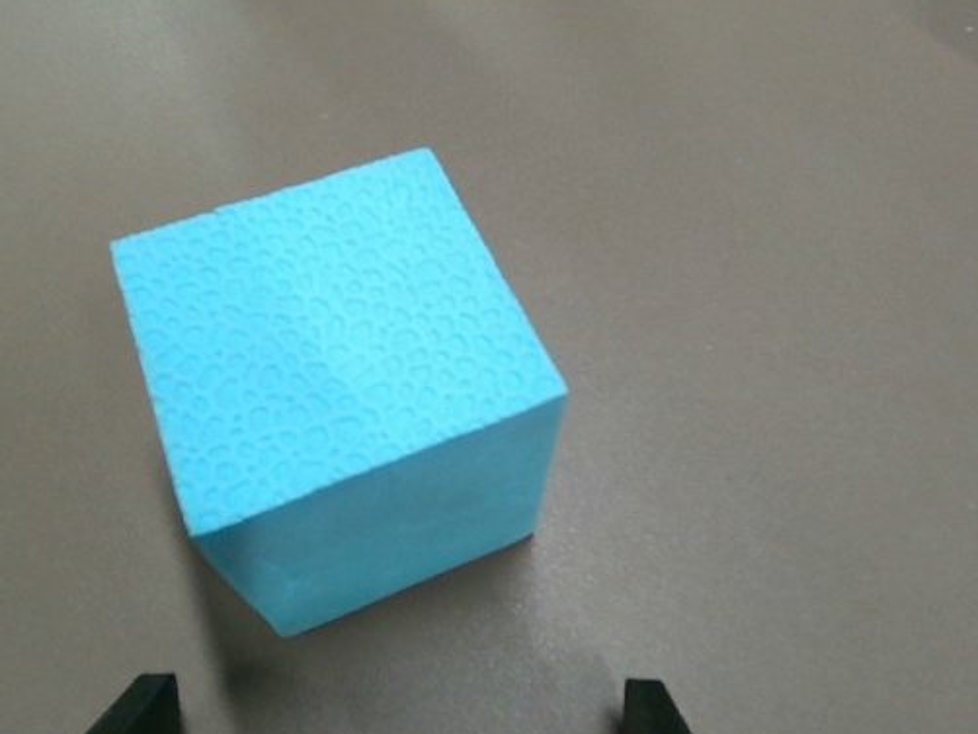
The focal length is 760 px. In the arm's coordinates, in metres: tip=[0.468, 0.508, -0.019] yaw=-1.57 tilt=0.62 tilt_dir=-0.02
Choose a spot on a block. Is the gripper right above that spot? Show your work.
Block: pixel (356, 383)
Spot straight below the gripper: (408, 695)
Error right in the image ≈ -0.006 m
Error up in the image ≈ 0.035 m
Image right, in the arm's axes = (cos(yaw), sin(yaw)) = (cos(-1.57), sin(-1.57)) = (0.001, -1.000)
Image up, in the arm's axes = (-sin(yaw), cos(yaw)) = (1.000, 0.001)
Move = error right * image right + error up * image up = -0.006 * (0.001, -1.000) + 0.035 * (1.000, 0.001) = (0.035, 0.006) m
New position = tip + move = (0.468, 0.508) + (0.035, 0.006) = (0.503, 0.514) m
Distance to move = sqrt(0.035^2 + 0.006^2) = 0.036 m
Lined up (within 0.02 m)? 0.036 >= 0.02, so no
